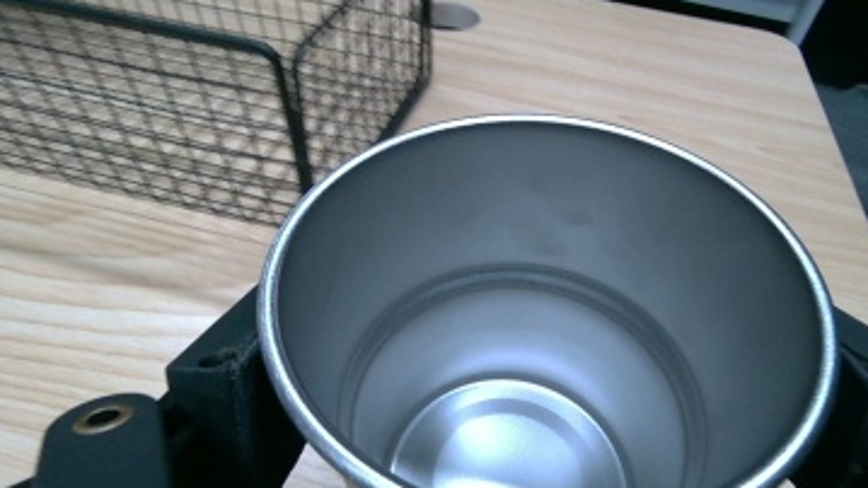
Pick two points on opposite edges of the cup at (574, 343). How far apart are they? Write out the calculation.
Physical size ≈ 7.2 cm
Endpoints: (262, 343), (835, 343)
Size in the image = 835 − 262 = 573 px
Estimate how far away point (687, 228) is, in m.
0.094
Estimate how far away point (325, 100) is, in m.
0.276
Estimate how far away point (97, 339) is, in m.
0.170
